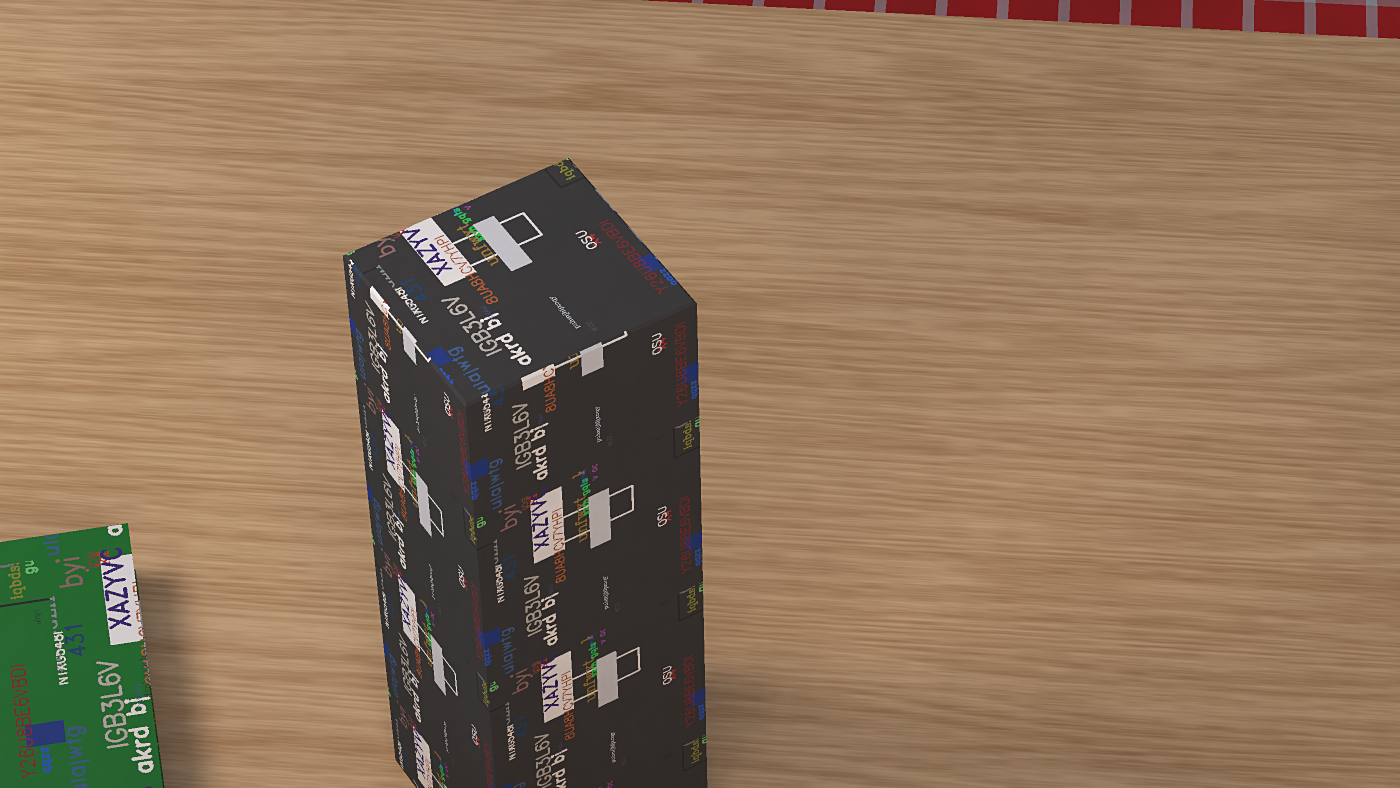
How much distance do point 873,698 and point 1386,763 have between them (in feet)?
0.532

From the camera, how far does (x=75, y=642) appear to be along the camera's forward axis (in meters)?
1.365

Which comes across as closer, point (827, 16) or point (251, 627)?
point (251, 627)

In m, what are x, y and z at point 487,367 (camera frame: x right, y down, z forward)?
(-0.057, -0.007, 1.167)

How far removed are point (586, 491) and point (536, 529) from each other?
0.018 metres

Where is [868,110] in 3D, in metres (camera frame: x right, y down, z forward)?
(0.061, -0.102, 1.565)

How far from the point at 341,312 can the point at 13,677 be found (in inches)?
8.08

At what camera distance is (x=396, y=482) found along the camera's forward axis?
1.240 m

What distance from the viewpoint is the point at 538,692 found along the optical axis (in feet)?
4.128

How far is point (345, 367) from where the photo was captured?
1480mm

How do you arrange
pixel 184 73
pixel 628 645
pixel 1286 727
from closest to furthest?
pixel 628 645, pixel 1286 727, pixel 184 73

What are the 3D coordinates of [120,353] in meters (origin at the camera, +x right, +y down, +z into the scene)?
(-0.199, -0.014, 1.486)

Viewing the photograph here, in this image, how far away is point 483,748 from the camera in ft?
4.171

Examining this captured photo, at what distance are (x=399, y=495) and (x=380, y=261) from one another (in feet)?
0.265

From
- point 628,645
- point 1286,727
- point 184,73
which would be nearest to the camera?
point 628,645

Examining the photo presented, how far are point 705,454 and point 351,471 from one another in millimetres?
118

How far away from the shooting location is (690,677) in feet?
4.251

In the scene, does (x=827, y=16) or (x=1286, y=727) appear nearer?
(x=1286, y=727)

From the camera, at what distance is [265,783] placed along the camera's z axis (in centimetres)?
135.6

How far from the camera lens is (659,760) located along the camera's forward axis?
4.313 feet

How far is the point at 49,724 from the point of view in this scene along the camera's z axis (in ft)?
4.405

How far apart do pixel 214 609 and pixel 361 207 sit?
191 millimetres
